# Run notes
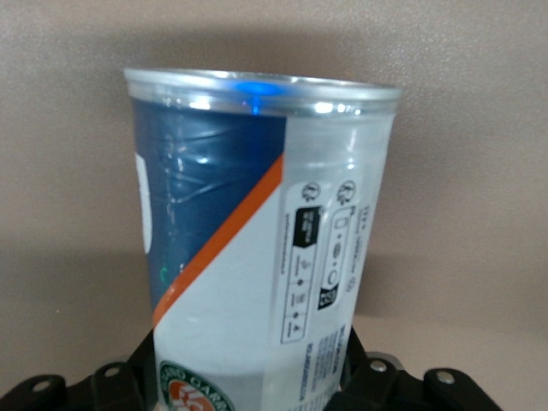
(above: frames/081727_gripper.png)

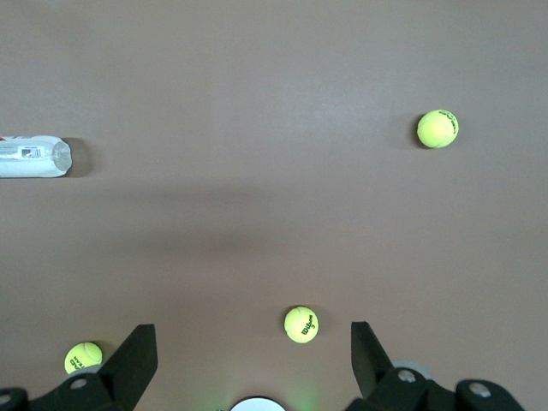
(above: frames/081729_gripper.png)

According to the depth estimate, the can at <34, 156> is 0.57 metres from the camera.
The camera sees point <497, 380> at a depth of 0.73 metres.
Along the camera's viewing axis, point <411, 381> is 0.10 metres out.
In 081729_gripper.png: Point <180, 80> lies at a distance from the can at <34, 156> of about 0.29 metres.
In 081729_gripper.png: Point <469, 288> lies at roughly 0.69 metres from the camera.
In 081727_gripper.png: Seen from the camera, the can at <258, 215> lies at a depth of 0.09 metres.
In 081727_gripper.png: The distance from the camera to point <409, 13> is 0.12 metres.
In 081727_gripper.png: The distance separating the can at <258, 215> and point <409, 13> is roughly 0.09 metres.
